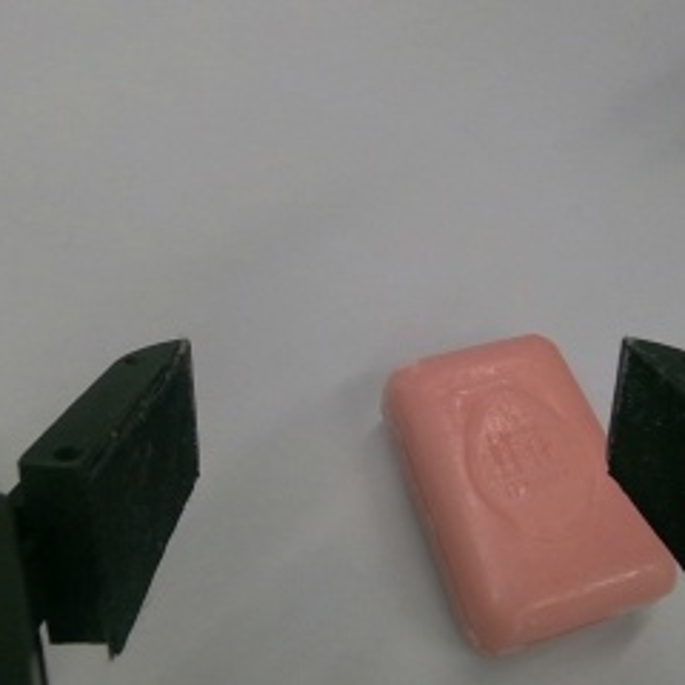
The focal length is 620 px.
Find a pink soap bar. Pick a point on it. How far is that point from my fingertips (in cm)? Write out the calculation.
Where the fingertips would meet: pixel (392, 384), depth ≈ 11.4 cm
Pink soap bar: pixel (552, 555), depth ≈ 14.6 cm
Ahead = object depth − fingertip depth = 14.6 − 11.4 = 3.2 cm
Right of the fingertips ≈ 4.1 cm
Down from the fingertips ≈ 4.3 cm
Straight-line distance = √(ahead² + right² + down²) = √(3.2² + 4.1² + 4.3²) = 6.7 cm
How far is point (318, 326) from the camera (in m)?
0.212
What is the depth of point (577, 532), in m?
0.149
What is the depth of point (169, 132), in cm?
26.5
